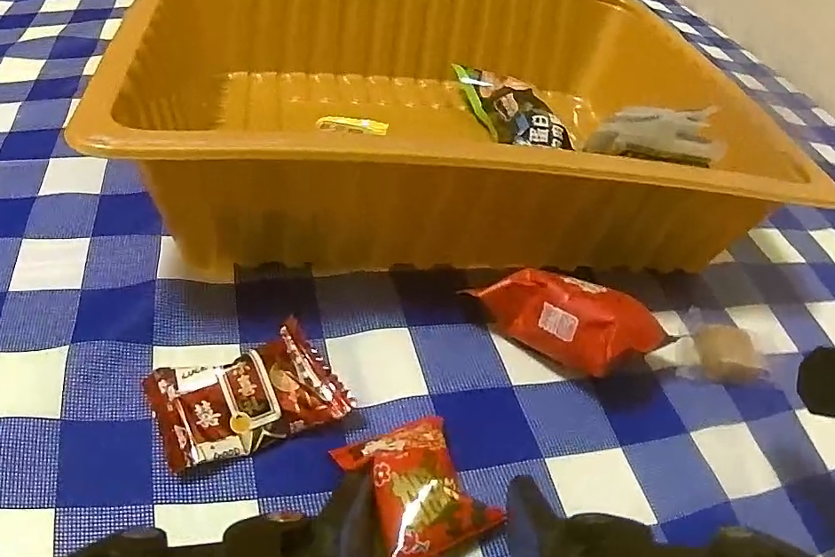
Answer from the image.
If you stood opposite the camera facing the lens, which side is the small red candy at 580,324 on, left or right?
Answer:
Left.
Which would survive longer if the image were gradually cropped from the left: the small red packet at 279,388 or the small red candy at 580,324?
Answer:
The small red candy.
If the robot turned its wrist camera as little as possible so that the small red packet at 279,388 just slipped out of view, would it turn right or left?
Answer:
Right.
